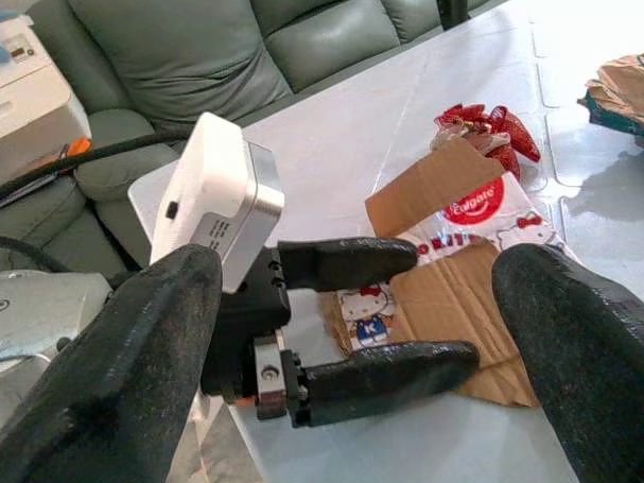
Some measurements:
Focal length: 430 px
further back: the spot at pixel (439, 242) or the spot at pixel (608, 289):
The spot at pixel (439, 242)
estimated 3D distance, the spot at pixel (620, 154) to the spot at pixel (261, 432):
26.4cm
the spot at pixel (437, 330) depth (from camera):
19.4cm
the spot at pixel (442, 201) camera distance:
22.1cm
